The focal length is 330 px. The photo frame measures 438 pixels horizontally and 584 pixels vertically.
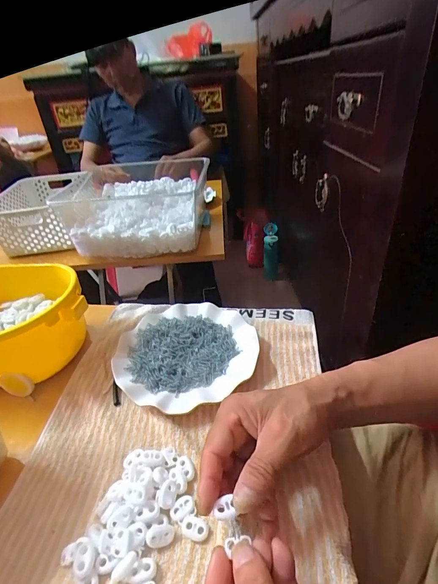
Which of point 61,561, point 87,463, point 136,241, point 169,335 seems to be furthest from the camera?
point 136,241

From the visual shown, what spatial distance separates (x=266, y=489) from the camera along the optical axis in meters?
0.24

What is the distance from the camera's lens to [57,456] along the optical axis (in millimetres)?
334

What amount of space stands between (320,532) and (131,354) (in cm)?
28.0

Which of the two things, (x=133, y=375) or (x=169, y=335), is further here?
(x=169, y=335)

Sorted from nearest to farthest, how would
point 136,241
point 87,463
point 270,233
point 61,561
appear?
1. point 61,561
2. point 87,463
3. point 136,241
4. point 270,233

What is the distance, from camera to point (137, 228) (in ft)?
2.19

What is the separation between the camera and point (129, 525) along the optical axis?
0.878 feet

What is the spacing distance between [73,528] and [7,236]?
0.65 meters

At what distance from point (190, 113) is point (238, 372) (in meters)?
1.17

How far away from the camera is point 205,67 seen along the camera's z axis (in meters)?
1.45

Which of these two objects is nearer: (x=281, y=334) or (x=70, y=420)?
(x=70, y=420)

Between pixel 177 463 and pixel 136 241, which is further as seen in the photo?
pixel 136 241

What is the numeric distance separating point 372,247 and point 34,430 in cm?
89.9

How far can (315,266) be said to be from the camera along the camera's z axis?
5.790ft

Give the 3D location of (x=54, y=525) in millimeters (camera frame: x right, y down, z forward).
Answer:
(-144, 204, 286)

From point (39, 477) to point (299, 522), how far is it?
24.7cm

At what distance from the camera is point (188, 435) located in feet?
1.11

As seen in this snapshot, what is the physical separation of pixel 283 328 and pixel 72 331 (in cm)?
28.7

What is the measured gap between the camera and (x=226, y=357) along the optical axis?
420mm

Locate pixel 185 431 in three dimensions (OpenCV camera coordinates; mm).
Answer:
(-35, 148, 346)

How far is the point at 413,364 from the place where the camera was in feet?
1.04

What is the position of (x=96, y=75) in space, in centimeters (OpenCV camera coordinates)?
(-44.1, -77.6, 116.9)
